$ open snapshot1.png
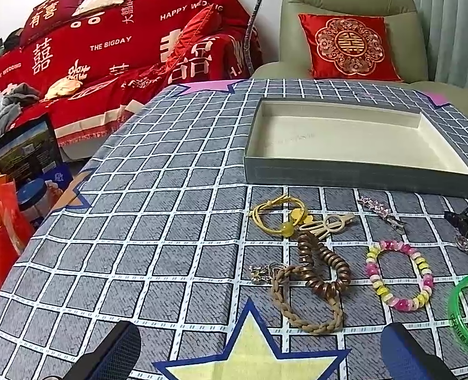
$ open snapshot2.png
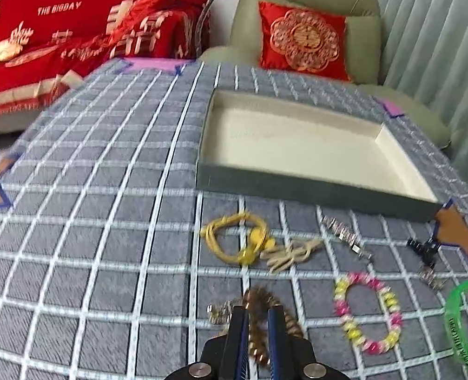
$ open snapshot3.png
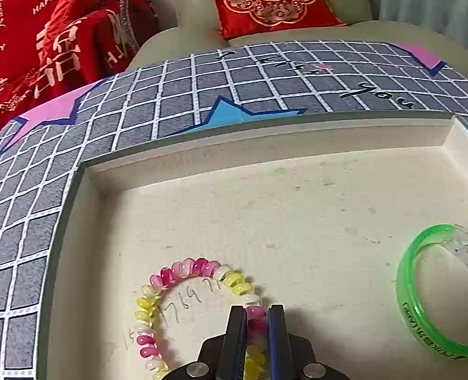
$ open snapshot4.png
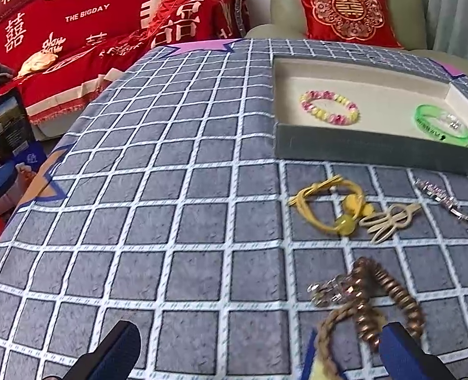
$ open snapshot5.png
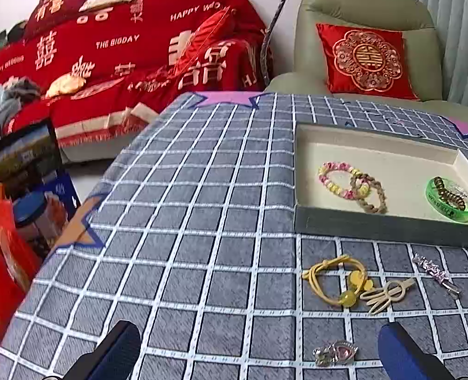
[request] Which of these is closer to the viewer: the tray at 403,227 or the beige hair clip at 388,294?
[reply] beige hair clip
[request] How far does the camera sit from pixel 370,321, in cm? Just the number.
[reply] 19.2
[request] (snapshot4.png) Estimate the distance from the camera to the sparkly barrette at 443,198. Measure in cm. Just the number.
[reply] 19.7
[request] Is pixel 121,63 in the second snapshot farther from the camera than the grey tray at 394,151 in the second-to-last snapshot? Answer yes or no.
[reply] yes
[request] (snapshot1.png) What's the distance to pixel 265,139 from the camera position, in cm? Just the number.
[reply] 41.3
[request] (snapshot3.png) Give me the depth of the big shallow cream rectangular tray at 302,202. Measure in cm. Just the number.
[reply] 17.2
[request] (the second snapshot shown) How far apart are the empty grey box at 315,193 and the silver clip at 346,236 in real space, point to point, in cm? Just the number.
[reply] 5.2
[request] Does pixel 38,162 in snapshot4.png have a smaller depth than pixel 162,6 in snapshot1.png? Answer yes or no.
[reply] yes
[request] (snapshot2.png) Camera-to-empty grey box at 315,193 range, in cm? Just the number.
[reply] 27.8
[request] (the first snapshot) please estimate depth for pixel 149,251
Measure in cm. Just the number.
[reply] 26.2
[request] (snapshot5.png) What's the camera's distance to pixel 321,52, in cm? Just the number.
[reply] 117.0
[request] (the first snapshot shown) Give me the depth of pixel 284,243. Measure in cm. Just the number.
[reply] 25.2
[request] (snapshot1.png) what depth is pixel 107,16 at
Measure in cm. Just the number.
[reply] 151.8
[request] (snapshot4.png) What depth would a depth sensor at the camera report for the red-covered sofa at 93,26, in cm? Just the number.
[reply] 136.3
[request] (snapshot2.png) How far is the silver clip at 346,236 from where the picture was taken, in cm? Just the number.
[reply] 25.7
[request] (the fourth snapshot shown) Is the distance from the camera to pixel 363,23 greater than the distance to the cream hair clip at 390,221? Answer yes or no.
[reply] yes
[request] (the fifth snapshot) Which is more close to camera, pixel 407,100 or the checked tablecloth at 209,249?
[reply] checked tablecloth at 209,249
